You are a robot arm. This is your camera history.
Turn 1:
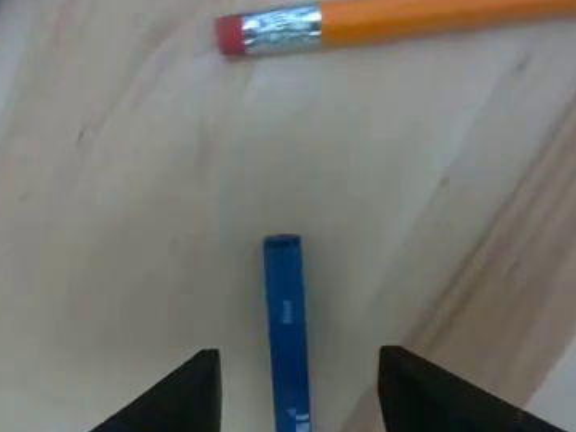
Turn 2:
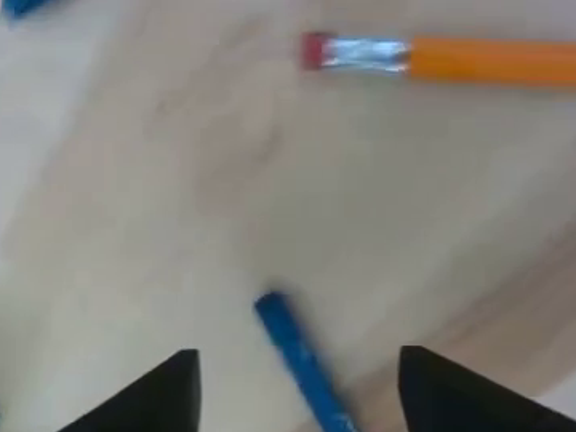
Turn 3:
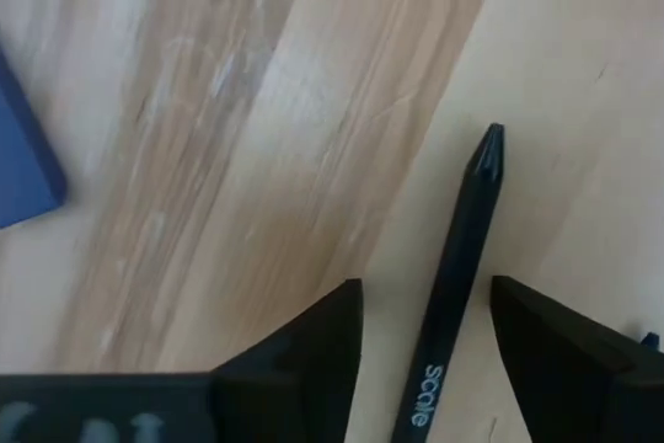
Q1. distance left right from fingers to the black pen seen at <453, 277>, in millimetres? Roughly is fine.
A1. 7mm right

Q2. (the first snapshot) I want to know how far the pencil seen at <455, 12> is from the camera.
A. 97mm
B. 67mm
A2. A.

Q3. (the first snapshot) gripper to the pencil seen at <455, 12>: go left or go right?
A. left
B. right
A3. B.

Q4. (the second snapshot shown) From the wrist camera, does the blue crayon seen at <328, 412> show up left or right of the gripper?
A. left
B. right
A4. B.

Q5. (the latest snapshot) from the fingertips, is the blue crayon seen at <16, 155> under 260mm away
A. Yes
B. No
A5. A.

